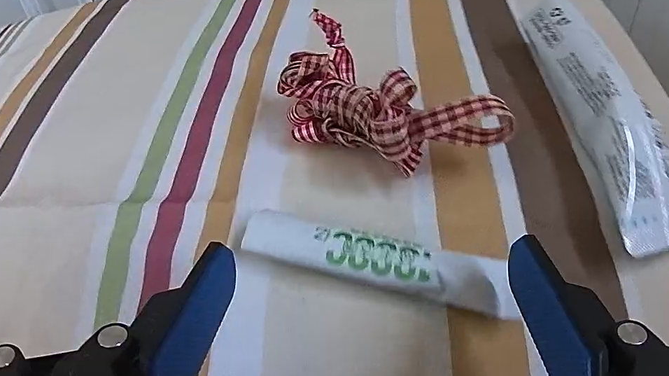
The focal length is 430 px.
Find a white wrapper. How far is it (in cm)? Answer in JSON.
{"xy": [372, 262], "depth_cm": 12.8}
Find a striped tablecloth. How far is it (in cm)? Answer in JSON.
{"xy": [15, 227], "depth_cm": 15.3}
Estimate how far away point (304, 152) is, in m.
0.175
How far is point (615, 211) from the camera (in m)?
0.129
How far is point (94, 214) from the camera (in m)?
0.157
